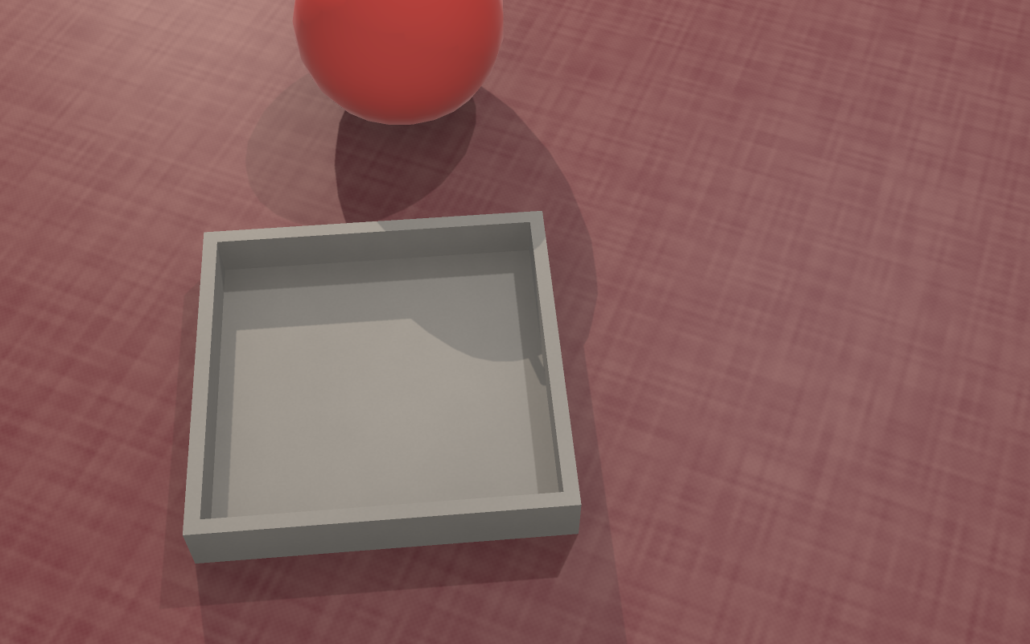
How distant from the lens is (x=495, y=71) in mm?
452

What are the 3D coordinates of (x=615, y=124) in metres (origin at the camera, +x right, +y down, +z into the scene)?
(0.034, -0.067, 0.437)

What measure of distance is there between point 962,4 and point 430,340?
0.245 metres

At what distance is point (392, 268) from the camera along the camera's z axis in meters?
0.396

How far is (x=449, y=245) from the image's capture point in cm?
39.5

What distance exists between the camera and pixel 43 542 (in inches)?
13.57

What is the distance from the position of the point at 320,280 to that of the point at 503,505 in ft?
0.334

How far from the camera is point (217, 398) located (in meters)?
0.368

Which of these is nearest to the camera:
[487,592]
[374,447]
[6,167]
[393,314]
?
[487,592]

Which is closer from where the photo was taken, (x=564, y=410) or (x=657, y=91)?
(x=564, y=410)

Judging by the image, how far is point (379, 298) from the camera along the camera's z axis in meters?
0.389

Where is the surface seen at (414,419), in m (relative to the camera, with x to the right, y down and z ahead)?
(-0.029, 0.027, 0.364)

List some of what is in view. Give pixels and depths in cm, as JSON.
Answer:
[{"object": "tray", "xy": [377, 390], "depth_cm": 37.0}]

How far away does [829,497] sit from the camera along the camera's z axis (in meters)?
0.354

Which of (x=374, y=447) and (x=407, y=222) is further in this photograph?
(x=407, y=222)

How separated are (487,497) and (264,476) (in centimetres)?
6.4

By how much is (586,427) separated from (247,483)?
0.313 feet

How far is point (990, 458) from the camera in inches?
14.22
